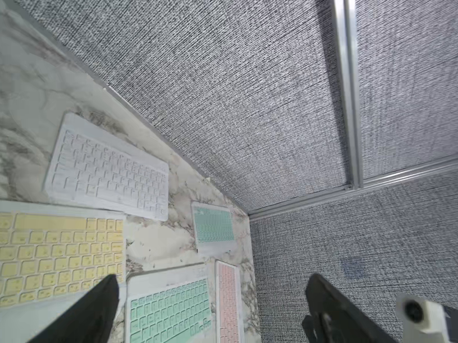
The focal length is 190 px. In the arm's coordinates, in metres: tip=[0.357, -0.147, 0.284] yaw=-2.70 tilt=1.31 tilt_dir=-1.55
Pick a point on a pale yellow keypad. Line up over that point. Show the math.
Pale yellow keypad: pixel (4, 260)
Spot straight below the gripper: (9, 304)
Gap right in the picture ≈ -0.023 m
Gap up in the picture ≈ 0.040 m
Picture right, in the arm's axes = (cos(yaw), sin(yaw)) = (cos(-2.70), sin(-2.70)) = (-0.904, -0.427)
Picture up, in the arm's axes = (-sin(yaw), cos(yaw)) = (0.427, -0.904)
Move = gap right * picture right + gap up * picture up = -0.023 * (-0.904, -0.427) + 0.040 * (0.427, -0.904) = (0.038, -0.026) m
New position = tip + move = (0.357, -0.147) + (0.038, -0.026) = (0.395, -0.173) m
Length of the move = sqrt(0.038^2 + (-0.026)^2) = 0.046 m
Lined up already (within 0.02 m)? 0.046 >= 0.02, so no
